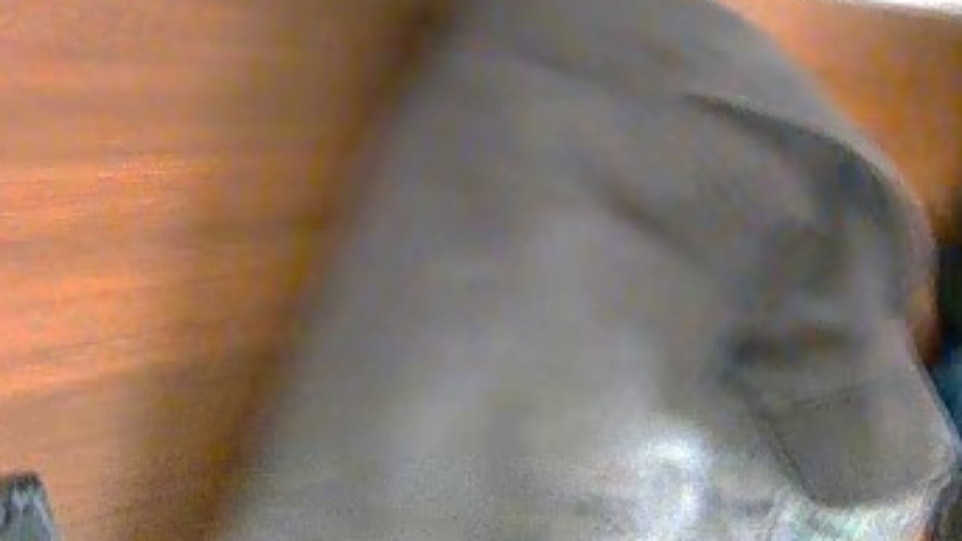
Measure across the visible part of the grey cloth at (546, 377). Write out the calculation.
True size ≈ 21.7 cm
Edge pixels: (317, 292), (919, 515)
Size in the image = √((919 - 317)² + (515 - 292)²) = 642 px
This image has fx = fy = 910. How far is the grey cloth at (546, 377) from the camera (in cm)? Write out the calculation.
Distance = focal length · true size / size in the image = 910 · 21.7 / 642 = 30.8 cm
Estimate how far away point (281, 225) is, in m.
0.295
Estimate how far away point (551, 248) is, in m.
0.281
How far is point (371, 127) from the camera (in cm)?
32.6
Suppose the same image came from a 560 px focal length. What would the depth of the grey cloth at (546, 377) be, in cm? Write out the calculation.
Distance = focal length · true size / size in the image = 560 · 21.7 / 642 = 18.9 cm
